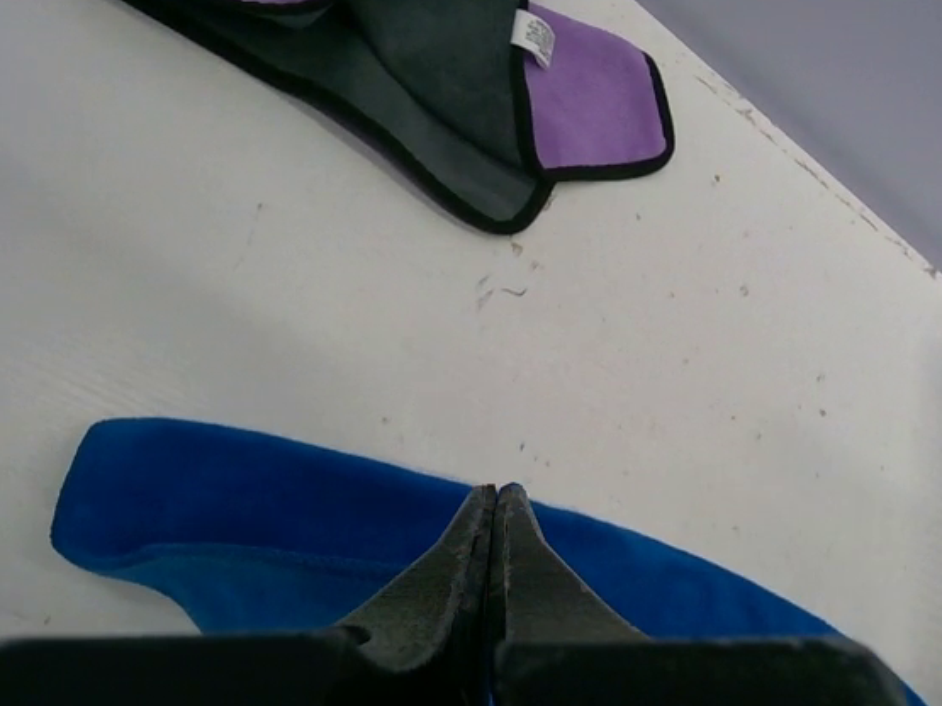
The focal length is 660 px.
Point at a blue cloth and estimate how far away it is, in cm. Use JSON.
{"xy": [267, 533], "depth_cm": 29.8}
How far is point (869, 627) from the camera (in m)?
0.461
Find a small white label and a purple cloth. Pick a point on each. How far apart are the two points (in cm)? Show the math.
Small white label: at (532, 33), depth ≈ 40.2 cm
Purple cloth: at (596, 102), depth ≈ 43.6 cm
Offset in the image plane ≈ 5.1 cm
Depth offset = 43.6 − 40.2 = 3.4 cm
Total distance = √(offset in the image plane² + depth offset²) = √(5.1² + 3.4²) = 6.1 cm
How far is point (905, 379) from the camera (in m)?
0.540
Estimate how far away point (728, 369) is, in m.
0.452
